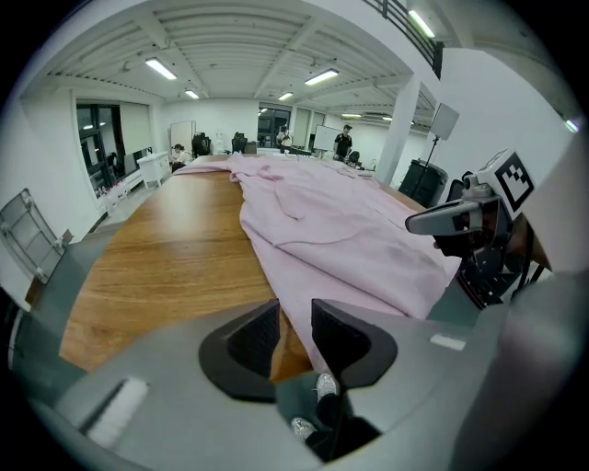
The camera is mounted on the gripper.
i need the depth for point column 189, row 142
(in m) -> 4.269 m.
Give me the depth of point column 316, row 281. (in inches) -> 5.6 in.
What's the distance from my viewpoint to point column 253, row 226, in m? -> 0.192 m.
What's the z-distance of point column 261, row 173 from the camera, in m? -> 0.413 m.
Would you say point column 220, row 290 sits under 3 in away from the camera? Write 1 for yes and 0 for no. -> 0
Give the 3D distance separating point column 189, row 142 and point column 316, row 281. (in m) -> 7.004 m.
